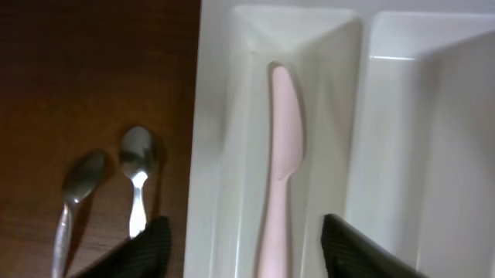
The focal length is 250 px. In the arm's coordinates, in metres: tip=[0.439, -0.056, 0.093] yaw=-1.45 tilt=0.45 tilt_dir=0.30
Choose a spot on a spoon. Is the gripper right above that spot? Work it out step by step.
Spoon: pixel (85, 177)
Going straight down, the gripper lands at: (258, 181)
Error right in the image ≈ -0.143 m
Error up in the image ≈ 0.000 m
Image right, in the arm's axes = (cos(yaw), sin(yaw)) = (cos(-1.45), sin(-1.45)) = (0.121, -0.993)
Image up, in the arm's axes = (-sin(yaw), cos(yaw)) = (0.993, 0.121)
Move = error right × image right + error up × image up = -0.143 × (0.121, -0.993) + 0.000 × (0.993, 0.121) = (-0.017, 0.142) m
Target = tip + move = (0.439, -0.056) + (-0.017, 0.142) = (0.422, 0.086) m
Length of the move = √((-0.017)² + 0.142²) = 0.143 m
Lined up (within 0.02 m)? 0.143 ≥ 0.02, so no
